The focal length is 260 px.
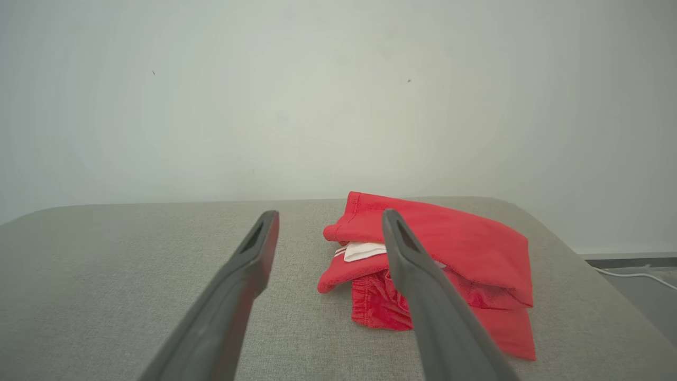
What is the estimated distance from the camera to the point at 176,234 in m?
0.39

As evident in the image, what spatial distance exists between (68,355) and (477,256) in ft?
1.31

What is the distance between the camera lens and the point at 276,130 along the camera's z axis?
609 millimetres

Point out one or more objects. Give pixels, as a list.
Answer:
- white cable (635, 275)

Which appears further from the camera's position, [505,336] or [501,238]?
[501,238]

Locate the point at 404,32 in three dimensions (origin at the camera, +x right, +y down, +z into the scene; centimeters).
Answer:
(13.3, -31.0, 51.3)

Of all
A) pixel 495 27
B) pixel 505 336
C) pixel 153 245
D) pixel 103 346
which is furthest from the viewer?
pixel 495 27

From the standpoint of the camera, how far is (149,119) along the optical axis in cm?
61.2

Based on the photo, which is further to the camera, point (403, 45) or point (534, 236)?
point (403, 45)

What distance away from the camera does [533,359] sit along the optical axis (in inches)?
8.52

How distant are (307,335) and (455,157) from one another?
52.4 centimetres

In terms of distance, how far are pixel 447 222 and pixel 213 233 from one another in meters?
0.33

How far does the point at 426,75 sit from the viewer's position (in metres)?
0.54

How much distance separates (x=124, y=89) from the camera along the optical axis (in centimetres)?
58.4

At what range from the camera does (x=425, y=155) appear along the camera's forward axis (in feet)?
2.02

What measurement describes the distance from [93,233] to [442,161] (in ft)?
2.27

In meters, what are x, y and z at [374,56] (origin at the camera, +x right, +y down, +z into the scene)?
(0.075, -0.271, 0.534)

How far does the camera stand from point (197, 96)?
583 millimetres
